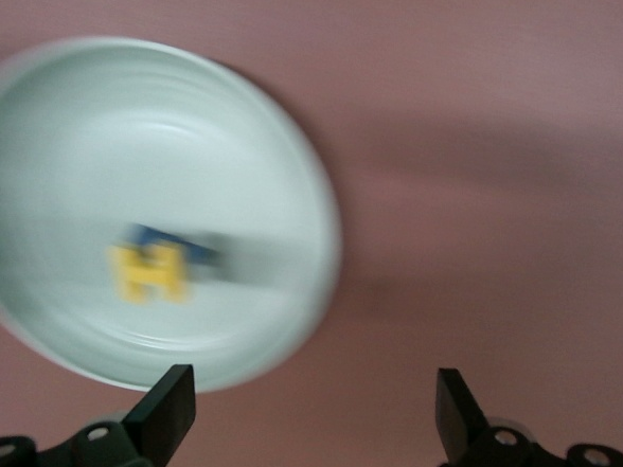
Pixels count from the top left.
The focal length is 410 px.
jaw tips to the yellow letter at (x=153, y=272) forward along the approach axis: 4.6 centimetres.
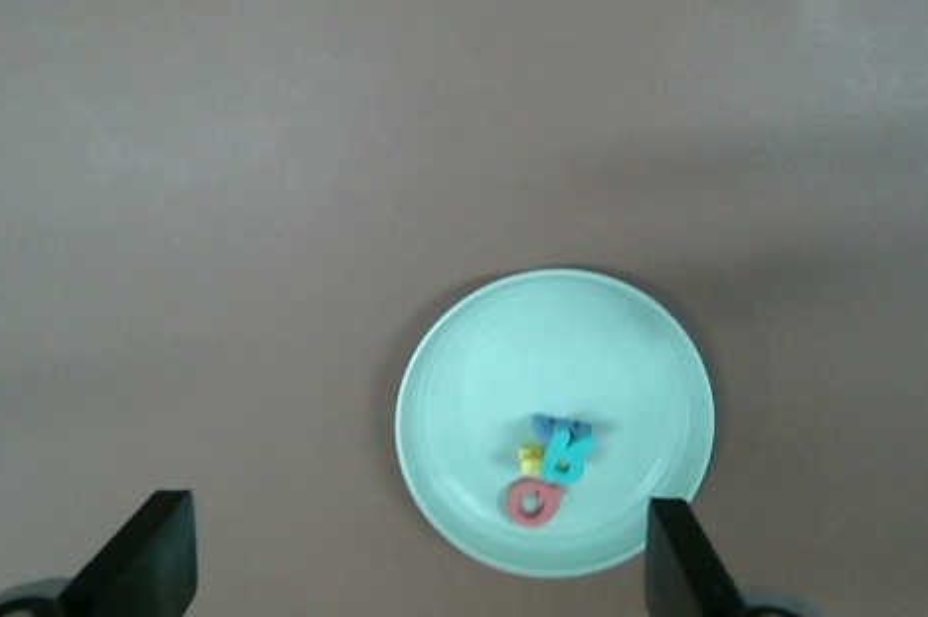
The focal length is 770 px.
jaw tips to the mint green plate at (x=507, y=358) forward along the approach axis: 33.2 centimetres.
